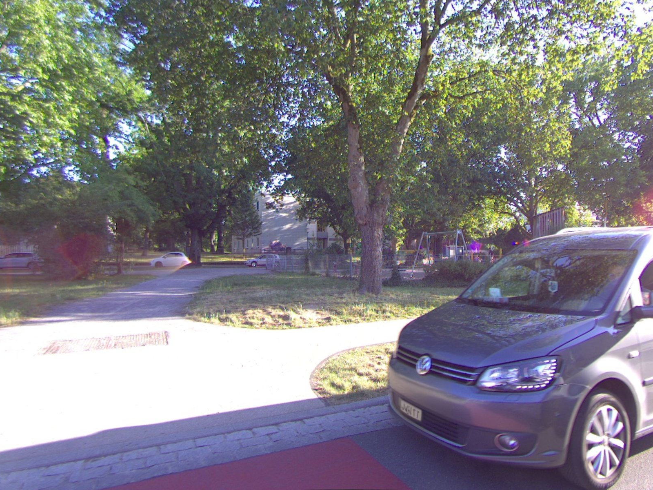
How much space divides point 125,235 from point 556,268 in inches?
822

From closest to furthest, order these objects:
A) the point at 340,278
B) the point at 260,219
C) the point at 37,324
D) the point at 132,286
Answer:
the point at 37,324 < the point at 132,286 < the point at 340,278 < the point at 260,219

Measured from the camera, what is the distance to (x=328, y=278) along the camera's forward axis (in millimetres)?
15379

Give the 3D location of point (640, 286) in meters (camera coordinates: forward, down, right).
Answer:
(3.15, 0.33, 2.60)

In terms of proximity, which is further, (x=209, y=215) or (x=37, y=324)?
(x=209, y=215)

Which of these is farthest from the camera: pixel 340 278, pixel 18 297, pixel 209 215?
pixel 209 215

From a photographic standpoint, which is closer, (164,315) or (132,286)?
(164,315)

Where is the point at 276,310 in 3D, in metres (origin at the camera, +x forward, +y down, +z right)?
(8.50, 1.32, -1.04)

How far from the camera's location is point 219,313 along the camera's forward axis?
8329 mm

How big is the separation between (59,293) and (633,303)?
1227 centimetres

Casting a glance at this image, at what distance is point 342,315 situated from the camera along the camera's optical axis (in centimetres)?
847

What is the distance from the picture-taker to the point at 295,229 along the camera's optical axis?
65065mm

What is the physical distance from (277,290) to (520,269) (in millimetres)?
7313

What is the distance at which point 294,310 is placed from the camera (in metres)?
8.56

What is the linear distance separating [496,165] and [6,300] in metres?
34.7

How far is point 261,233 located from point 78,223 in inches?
1841

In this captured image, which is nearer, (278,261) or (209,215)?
(278,261)

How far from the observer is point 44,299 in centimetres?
964

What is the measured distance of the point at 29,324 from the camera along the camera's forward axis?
7.30 meters

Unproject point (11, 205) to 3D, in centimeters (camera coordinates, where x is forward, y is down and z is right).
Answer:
(1551, -138, -1145)

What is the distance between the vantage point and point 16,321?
24.8 ft

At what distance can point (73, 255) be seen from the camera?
1688 centimetres

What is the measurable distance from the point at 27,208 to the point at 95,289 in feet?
22.1
